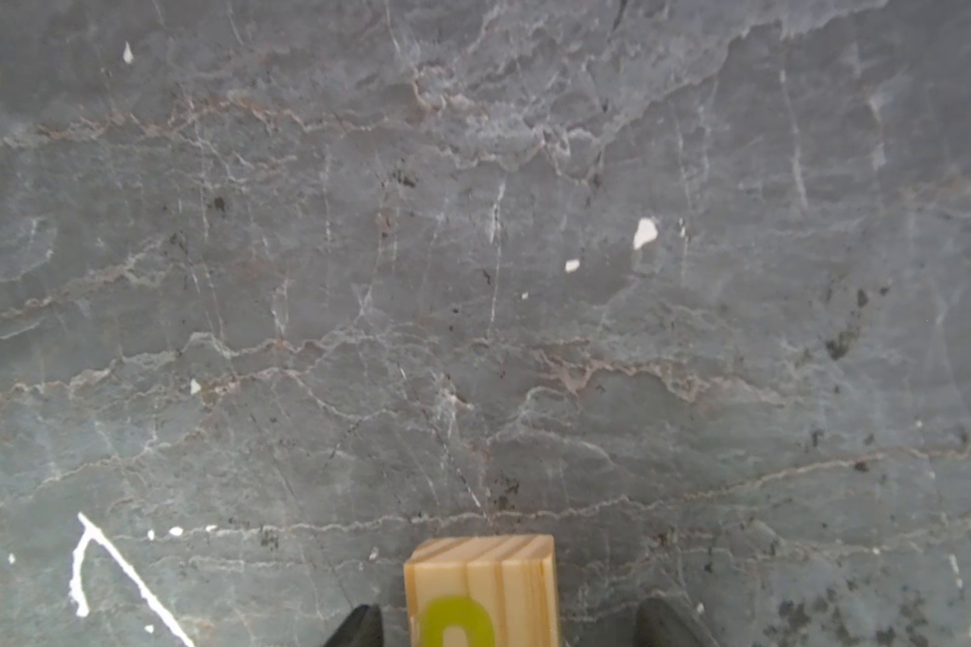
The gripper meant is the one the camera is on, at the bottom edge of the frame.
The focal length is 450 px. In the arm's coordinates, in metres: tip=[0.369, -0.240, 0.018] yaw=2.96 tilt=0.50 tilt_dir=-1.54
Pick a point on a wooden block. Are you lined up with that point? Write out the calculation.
Wooden block: pixel (479, 581)
Going straight down, the gripper lands at: (507, 635)
Gap right in the image ~ -0.005 m
Gap up in the image ~ 0.014 m
Image right, in the arm's axes = (cos(yaw), sin(yaw)) = (cos(2.96), sin(2.96)) = (-0.984, 0.181)
Image up, in the arm's axes = (-sin(yaw), cos(yaw)) = (-0.181, -0.984)
Move = gap right * image right + gap up * image up = -0.005 * (-0.984, 0.181) + 0.014 * (-0.181, -0.984) = (0.002, -0.015) m
Target = tip + move = (0.369, -0.240) + (0.002, -0.015) = (0.371, -0.255) m
Length of the move = sqrt(0.002**2 + (-0.015)**2) = 0.015 m
Lined up (within 0.02 m)? 0.015 < 0.02, so yes
